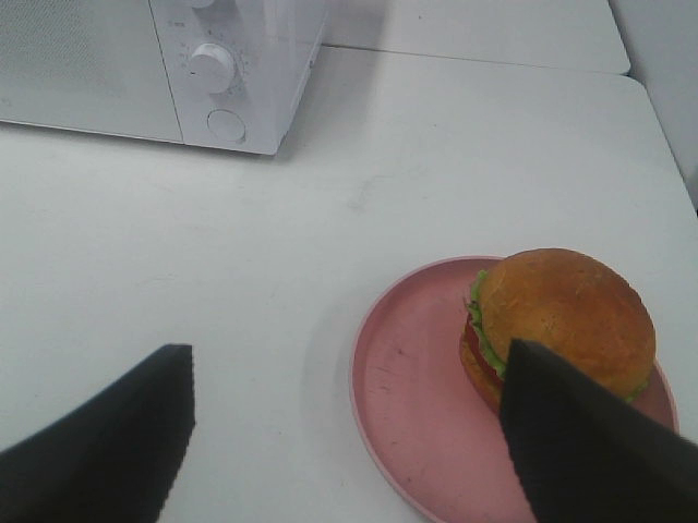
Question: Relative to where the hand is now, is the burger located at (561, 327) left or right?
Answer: right

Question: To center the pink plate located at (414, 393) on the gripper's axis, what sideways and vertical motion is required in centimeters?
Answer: right 5.0 centimetres / down 16.6 centimetres

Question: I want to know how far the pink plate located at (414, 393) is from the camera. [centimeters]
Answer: ~38.3 centimetres

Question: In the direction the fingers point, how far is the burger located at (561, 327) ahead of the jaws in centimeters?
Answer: ~17.1 centimetres

